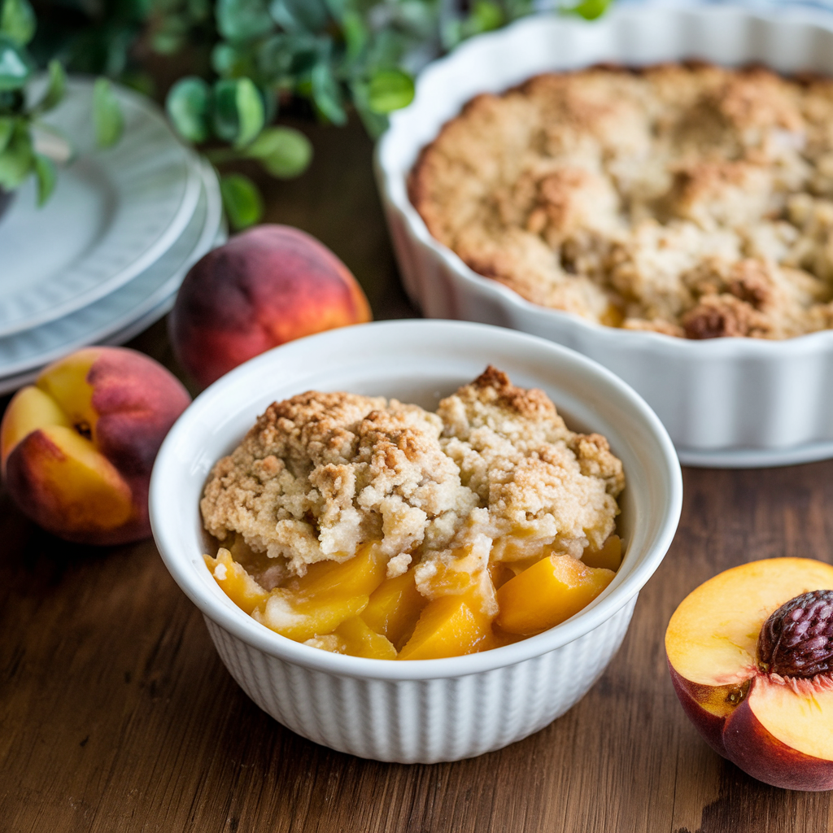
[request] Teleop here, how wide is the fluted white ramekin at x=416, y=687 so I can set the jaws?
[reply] 0.119 metres.
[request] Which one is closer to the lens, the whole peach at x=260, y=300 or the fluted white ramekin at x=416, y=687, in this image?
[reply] The fluted white ramekin.
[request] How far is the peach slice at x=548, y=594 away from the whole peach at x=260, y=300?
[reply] 0.142 metres.
